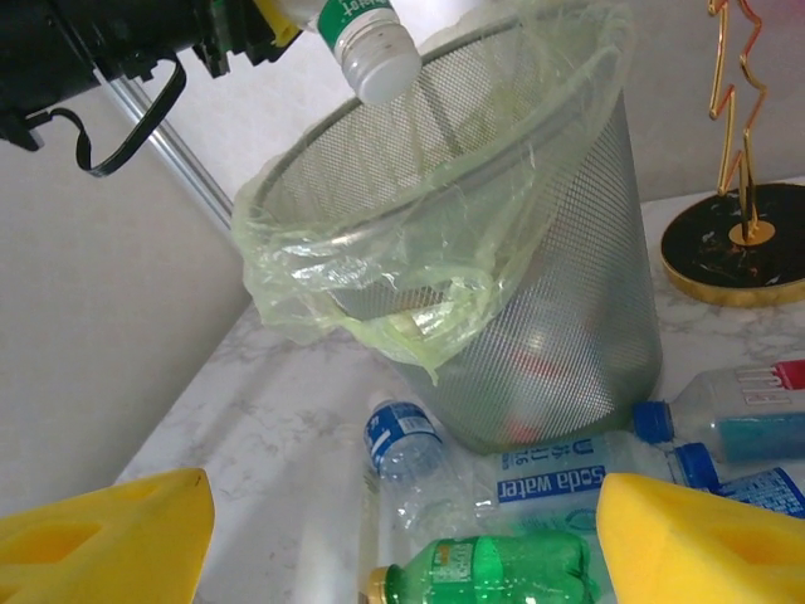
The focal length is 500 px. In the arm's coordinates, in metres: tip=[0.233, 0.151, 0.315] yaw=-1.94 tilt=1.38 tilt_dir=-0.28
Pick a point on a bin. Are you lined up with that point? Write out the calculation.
Bin: pixel (566, 264)
Where the gripper would land if it went straight down: below the picture
Gap right in the picture ≈ 0.051 m
Gap up in the picture ≈ 0.184 m
Picture right, in the arm's axes = (cos(yaw), sin(yaw)) = (cos(-1.94), sin(-1.94)) = (-0.361, -0.933)
Picture up, in the arm's axes = (-sin(yaw), cos(yaw)) = (0.933, -0.361)
Move = gap right × picture right + gap up × picture up = 0.051 × (-0.361, -0.933) + 0.184 × (0.933, -0.361) = (0.153, -0.114) m
New position = tip + move = (0.233, 0.151) + (0.153, -0.114) = (0.386, 0.037) m
Distance to move = √(0.153² + (-0.114)²) = 0.191 m
Lined up (within 0.02 m)? 0.191 ≥ 0.02, so no
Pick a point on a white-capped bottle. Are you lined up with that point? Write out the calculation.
White-capped bottle: pixel (367, 38)
Where the gripper would land if it went straight down: below the picture
Gap right in the picture ≈ 0.003 m
Gap up in the picture ≈ 0.233 m
Picture right, in the arm's axes = (cos(yaw), sin(yaw)) = (cos(-1.94), sin(-1.94)) = (-0.361, -0.933)
Picture up, in the arm's axes = (-sin(yaw), cos(yaw)) = (0.933, -0.361)
Move = gap right × picture right + gap up × picture up = 0.003 × (-0.361, -0.933) + 0.233 × (0.933, -0.361) = (0.216, -0.087) m
New position = tip + move = (0.233, 0.151) + (0.216, -0.087) = (0.449, 0.064) m
Distance to move = √(0.216² + (-0.087)²) = 0.233 m
Lined up (within 0.02 m)? 0.233 ≥ 0.02, so no
